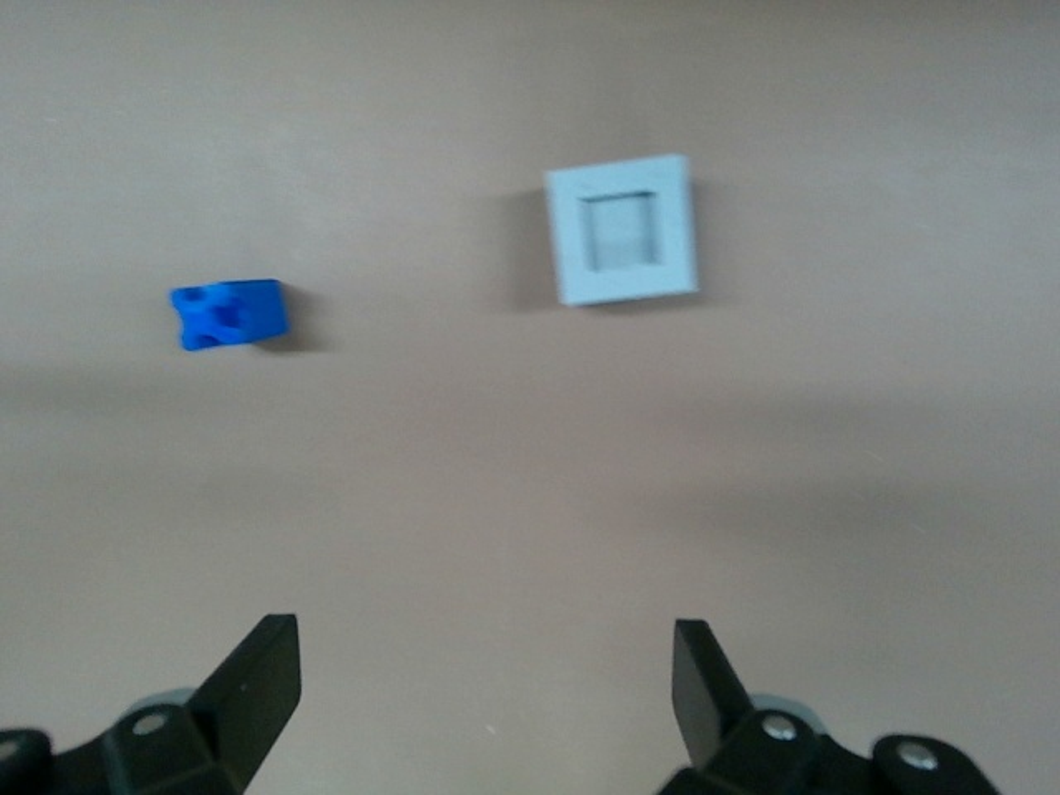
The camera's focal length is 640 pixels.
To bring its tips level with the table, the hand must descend 384 millimetres.
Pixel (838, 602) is 0 millimetres above the table.
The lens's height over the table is 525 millimetres.
